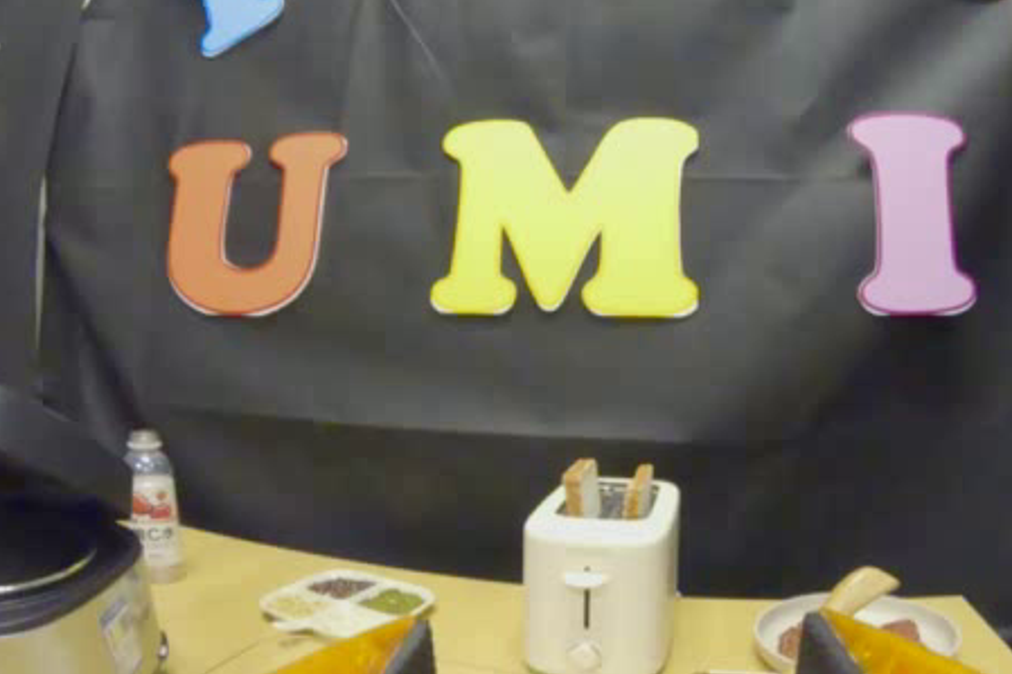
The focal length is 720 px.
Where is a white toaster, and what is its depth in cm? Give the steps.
Location: (596, 560)
Opposite edges: (523, 576), (674, 582)
Size in pixels = sqrt((674 - 523)^2 + (582 - 576)^2) = 151 px
Physical size: about 12.4 cm
Depth = focal length * physical size / size in pixels = 720 * 12.4 / 151 = 59.1 cm
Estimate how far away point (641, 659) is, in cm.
55.2
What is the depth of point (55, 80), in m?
0.87
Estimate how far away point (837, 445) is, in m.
0.87
